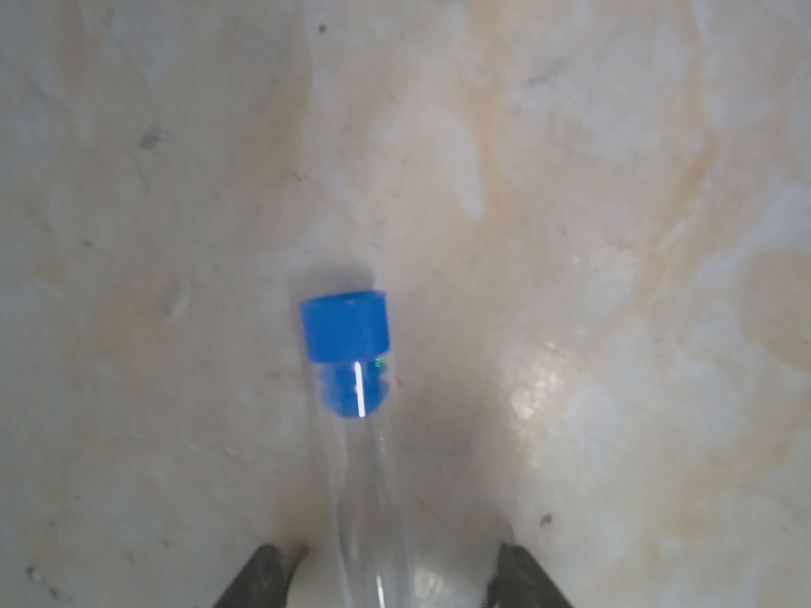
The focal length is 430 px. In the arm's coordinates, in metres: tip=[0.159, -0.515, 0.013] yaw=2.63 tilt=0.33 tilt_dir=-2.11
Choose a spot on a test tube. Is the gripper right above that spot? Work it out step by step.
Test tube: pixel (365, 507)
Spot straight below the gripper: (379, 560)
Error right in the picture ≈ -0.002 m
Error up in the picture ≈ 0.012 m
Picture right, in the arm's axes = (cos(yaw), sin(yaw)) = (cos(2.63), sin(2.63)) = (-0.872, 0.490)
Picture up, in the arm's axes = (-sin(yaw), cos(yaw)) = (-0.490, -0.872)
Move = error right × picture right + error up × picture up = -0.002 × (-0.872, 0.490) + 0.012 × (-0.490, -0.872) = (-0.004, -0.011) m
Goal = tip + move = (0.159, -0.515) + (-0.004, -0.011) = (0.155, -0.526) m
Length of the move = √((-0.004)² + (-0.011)²) = 0.012 m
Lined up (within 0.02 m)? 0.012 < 0.02, so yes
